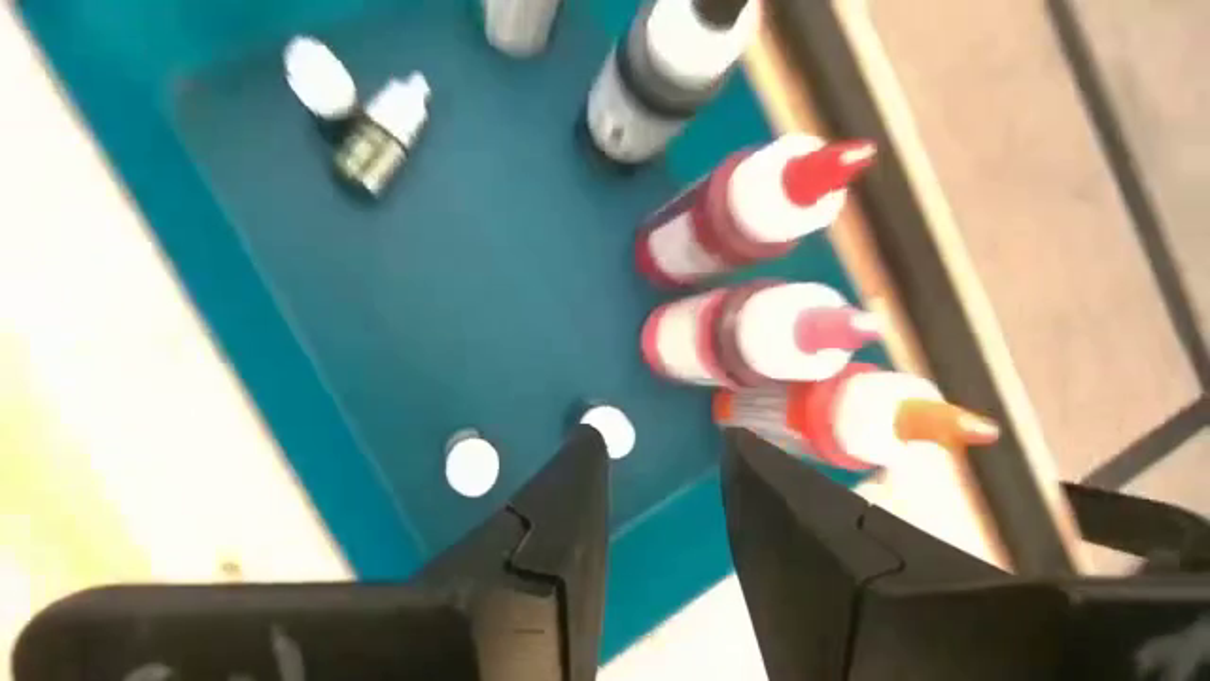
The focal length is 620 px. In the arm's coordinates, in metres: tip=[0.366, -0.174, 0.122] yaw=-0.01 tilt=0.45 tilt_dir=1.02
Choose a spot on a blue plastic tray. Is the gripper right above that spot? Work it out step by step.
Blue plastic tray: at (422, 314)
Spot straight below the gripper: (545, 398)
Offset right in the picture ≈ -0.048 m
Offset up in the picture ≈ 0.033 m
Picture right, in the arm's axes = (cos(yaw), sin(yaw)) = (cos(-0.01), sin(-0.01)) = (1.000, -0.010)
Picture up, in the arm's axes = (-sin(yaw), cos(yaw)) = (0.010, 1.000)
Move = offset right × picture right + offset up × picture up = -0.048 × (1.000, -0.010) + 0.033 × (0.010, 1.000) = (-0.048, 0.033) m
New position = tip + move = (0.366, -0.174) + (-0.048, 0.033) = (0.318, -0.141) m
Length of the move = √((-0.048)² + 0.033²) = 0.058 m
Lined up (within 0.02 m)? 0.058 ≥ 0.02, so no
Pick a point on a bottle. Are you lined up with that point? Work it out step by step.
Bottle: at (738, 220)
Spot straight below the gripper: (545, 398)
Offset right in the picture ≈ 0.045 m
Offset up in the picture ≈ 0.057 m
Picture right, in the arm's axes = (cos(yaw), sin(yaw)) = (cos(-0.01), sin(-0.01)) = (1.000, -0.010)
Picture up, in the arm's axes = (-sin(yaw), cos(yaw)) = (0.010, 1.000)
Move = offset right × picture right + offset up × picture up = 0.045 × (1.000, -0.010) + 0.057 × (0.010, 1.000) = (0.046, 0.057) m
New position = tip + move = (0.366, -0.174) + (0.046, 0.057) = (0.412, -0.117) m
Length of the move = √(0.046² + 0.057²) = 0.073 m
Lined up (within 0.02 m)? 0.073 ≥ 0.02, so no
